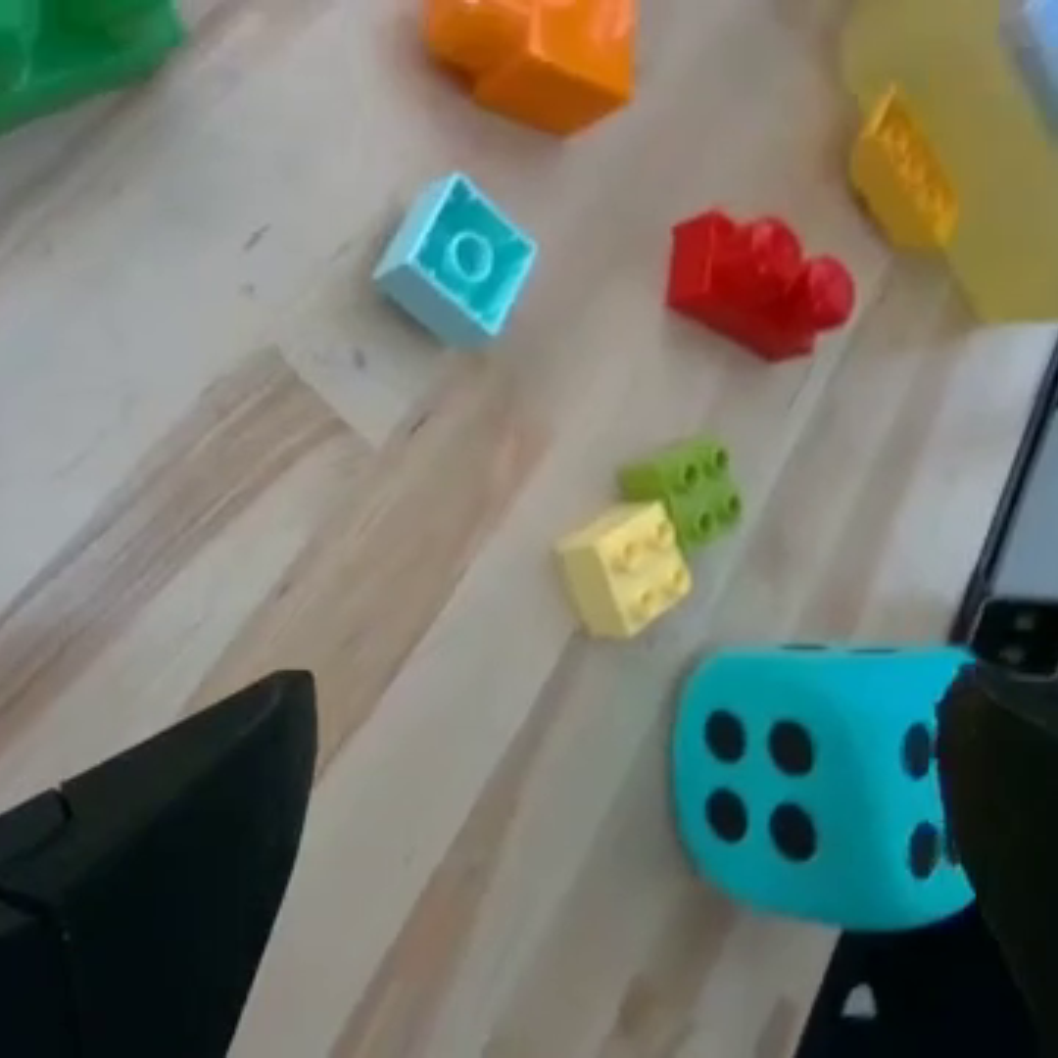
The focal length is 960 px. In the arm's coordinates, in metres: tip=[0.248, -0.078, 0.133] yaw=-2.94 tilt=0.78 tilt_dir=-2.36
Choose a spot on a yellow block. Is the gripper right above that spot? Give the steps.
Yellow block: pixel (624, 562)
Spot straight below the gripper: (183, 643)
Offset right in the image ≈ 0.122 m
Offset up in the image ≈ 0.019 m
Image right, in the arm's axes = (cos(yaw), sin(yaw)) = (cos(-2.94), sin(-2.94)) = (-0.980, -0.200)
Image up, in the arm's axes = (-sin(yaw), cos(yaw)) = (0.200, -0.980)
Move = offset right × image right + offset up × image up = 0.122 × (-0.980, -0.200) + 0.019 × (0.200, -0.980) = (-0.116, -0.043) m
Target = tip + move = (0.248, -0.078) + (-0.116, -0.043) = (0.132, -0.121) m
Length of the move = √((-0.116)² + (-0.043)²) = 0.124 m
Lined up (within 0.02 m)? 0.124 ≥ 0.02, so no
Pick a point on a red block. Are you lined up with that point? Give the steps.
Red block: pixel (768, 295)
Spot straight below the gripper: (183, 643)
Offset right in the image ≈ 0.186 m
Offset up in the image ≈ 0.110 m
Image right, in the arm's axes = (cos(yaw), sin(yaw)) = (cos(-2.94), sin(-2.94)) = (-0.980, -0.200)
Image up, in the arm's axes = (-sin(yaw), cos(yaw)) = (0.200, -0.980)
Move = offset right × image right + offset up × image up = 0.186 × (-0.980, -0.200) + 0.110 × (0.200, -0.980) = (-0.160, -0.145) m
Target = tip + move = (0.248, -0.078) + (-0.160, -0.145) = (0.088, -0.223) m
Length of the move = √((-0.160)² + (-0.145)²) = 0.216 m
Lined up (within 0.02 m)? 0.216 ≥ 0.02, so no
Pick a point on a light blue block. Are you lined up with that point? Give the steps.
Light blue block: pixel (459, 254)
Spot straight below the gripper: (183, 643)
Offset right in the image ≈ 0.069 m
Offset up in the image ≈ 0.103 m
Image right, in the arm's axes = (cos(yaw), sin(yaw)) = (cos(-2.94), sin(-2.94)) = (-0.980, -0.200)
Image up, in the arm's axes = (-sin(yaw), cos(yaw)) = (0.200, -0.980)
Move = offset right × image right + offset up × image up = 0.069 × (-0.980, -0.200) + 0.103 × (0.200, -0.980) = (-0.047, -0.115) m
Target = tip + move = (0.248, -0.078) + (-0.047, -0.115) = (0.201, -0.193) m
Length of the move = √((-0.047)² + (-0.115)²) = 0.124 m
Lined up (within 0.02 m)? 0.124 ≥ 0.02, so no
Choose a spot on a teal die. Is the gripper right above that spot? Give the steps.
Teal die: pixel (806, 783)
Spot straight below the gripper: (183, 643)
Offset right in the image ≈ 0.162 m
Offset up in the image ≈ -0.046 m
Image right, in the arm's axes = (cos(yaw), sin(yaw)) = (cos(-2.94), sin(-2.94)) = (-0.980, -0.200)
Image up, in the arm's axes = (-sin(yaw), cos(yaw)) = (0.200, -0.980)
Move = offset right × image right + offset up × image up = 0.162 × (-0.980, -0.200) + (-0.046) × (0.200, -0.980) = (-0.168, 0.013) m
Target = tip + move = (0.248, -0.078) + (-0.168, 0.013) = (0.080, -0.065) m
Length of the move = √((-0.168)² + 0.013²) = 0.169 m
Lined up (within 0.02 m)? 0.169 ≥ 0.02, so no
